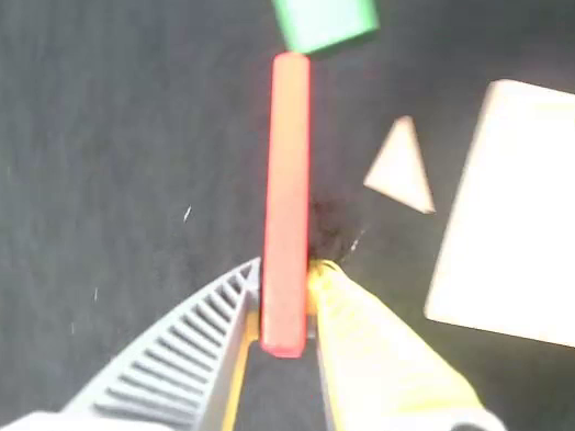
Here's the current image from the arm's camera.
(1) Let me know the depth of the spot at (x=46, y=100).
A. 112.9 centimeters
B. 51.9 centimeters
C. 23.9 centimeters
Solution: C
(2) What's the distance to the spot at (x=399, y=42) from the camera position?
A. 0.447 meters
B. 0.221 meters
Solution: B
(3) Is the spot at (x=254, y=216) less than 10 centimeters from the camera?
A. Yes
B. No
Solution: B
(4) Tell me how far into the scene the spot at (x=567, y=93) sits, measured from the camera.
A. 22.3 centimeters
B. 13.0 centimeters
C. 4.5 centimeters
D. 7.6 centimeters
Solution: A
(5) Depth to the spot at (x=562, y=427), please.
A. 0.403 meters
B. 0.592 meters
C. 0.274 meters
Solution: C
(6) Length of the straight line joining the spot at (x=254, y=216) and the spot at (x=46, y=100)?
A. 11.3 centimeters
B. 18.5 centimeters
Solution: A
